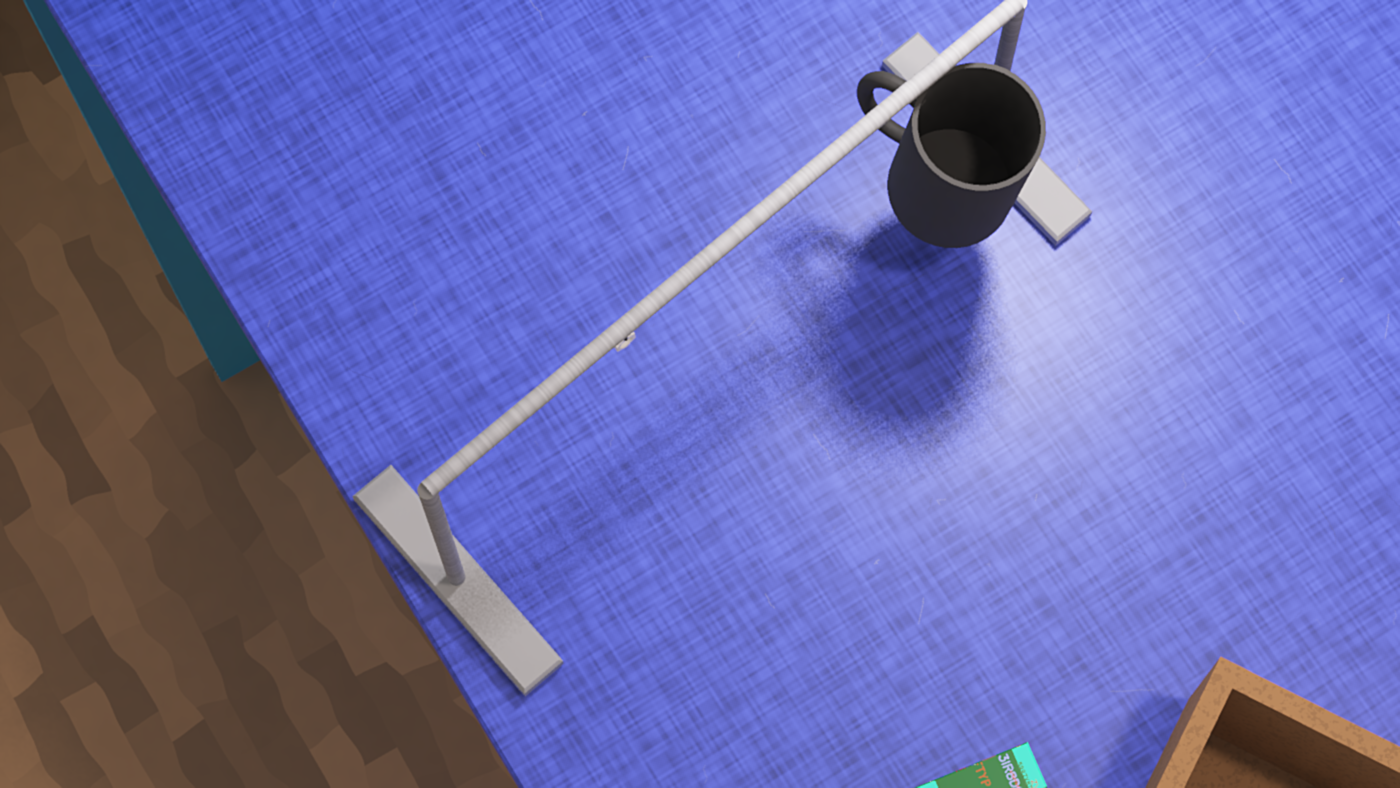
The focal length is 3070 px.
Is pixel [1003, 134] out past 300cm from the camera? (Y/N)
N
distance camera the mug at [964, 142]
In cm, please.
182cm, roughly.
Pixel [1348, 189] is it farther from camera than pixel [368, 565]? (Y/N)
N
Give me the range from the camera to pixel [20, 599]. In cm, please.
273cm, roughly.
